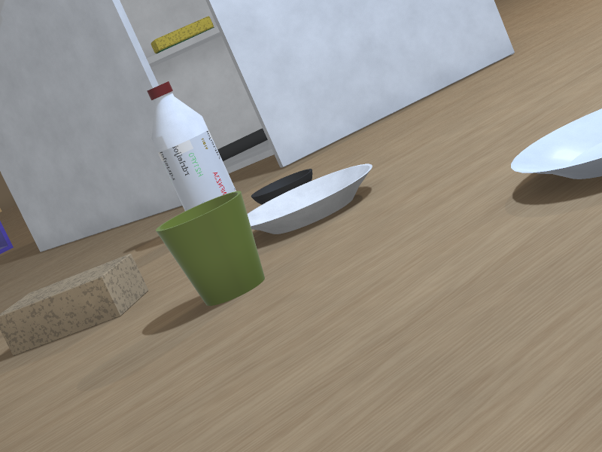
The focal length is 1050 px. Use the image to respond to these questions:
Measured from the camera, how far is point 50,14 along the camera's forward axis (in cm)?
165.7

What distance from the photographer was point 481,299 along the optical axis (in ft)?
1.95

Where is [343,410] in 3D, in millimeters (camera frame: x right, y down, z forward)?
(21, 92, 521)

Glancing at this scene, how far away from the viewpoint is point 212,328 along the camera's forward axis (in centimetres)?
80.1

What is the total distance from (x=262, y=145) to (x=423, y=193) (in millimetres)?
1034

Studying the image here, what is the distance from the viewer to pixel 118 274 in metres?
1.03

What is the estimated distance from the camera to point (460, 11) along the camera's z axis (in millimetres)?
1678

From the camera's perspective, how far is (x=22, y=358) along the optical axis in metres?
1.02

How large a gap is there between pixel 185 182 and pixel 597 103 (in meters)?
0.52

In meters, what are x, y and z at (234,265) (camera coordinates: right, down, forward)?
(-0.055, 0.032, 0.863)

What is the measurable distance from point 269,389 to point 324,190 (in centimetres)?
55.2

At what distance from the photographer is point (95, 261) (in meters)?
1.48

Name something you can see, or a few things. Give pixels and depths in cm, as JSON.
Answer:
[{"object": "cup", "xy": [215, 248], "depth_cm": 85.4}, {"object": "bottle", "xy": [187, 150], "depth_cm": 129.2}]

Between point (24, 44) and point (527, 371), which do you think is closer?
point (527, 371)

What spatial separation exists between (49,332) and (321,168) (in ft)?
1.62

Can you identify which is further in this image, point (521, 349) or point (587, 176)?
point (587, 176)

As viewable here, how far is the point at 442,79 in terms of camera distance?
166.7 cm

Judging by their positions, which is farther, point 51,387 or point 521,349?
point 51,387
